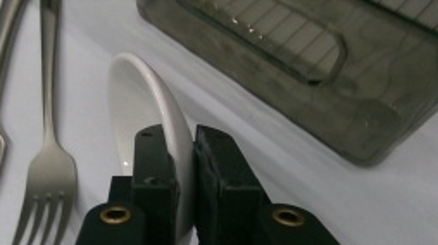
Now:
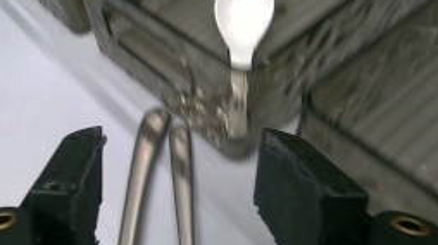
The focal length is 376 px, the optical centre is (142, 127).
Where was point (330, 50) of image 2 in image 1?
out of view
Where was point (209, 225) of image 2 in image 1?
[70, 44]
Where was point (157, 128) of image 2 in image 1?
out of view
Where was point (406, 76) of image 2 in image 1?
out of view
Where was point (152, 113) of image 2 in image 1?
out of view
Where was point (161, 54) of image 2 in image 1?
out of view
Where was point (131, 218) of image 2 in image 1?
out of view
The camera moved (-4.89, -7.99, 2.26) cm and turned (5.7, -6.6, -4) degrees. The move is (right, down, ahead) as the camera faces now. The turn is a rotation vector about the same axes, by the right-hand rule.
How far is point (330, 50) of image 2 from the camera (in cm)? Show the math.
In image 1: out of view, so can't triangulate
Depth by eye ~ 19.7 cm
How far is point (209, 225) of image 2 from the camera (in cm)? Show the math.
In image 1: (70, 44)
Lens distortion: small
With the camera's turn undone = (70, 44) rotated by (-5.7, 6.6, 4) degrees = (119, 80)
Shift in y = 80 - 225 = -145 px
Pixels from centre = 80 - 127 = -47 px
Depth = (focal length * move down - pixels from centre * move ahead) / shift = (376 * (-7.99) - (-47) * 2.26) / (-145) = (-3004.24 - (-106.22)) / (-145) = -2898.02 / (-145) = 20.0 cm
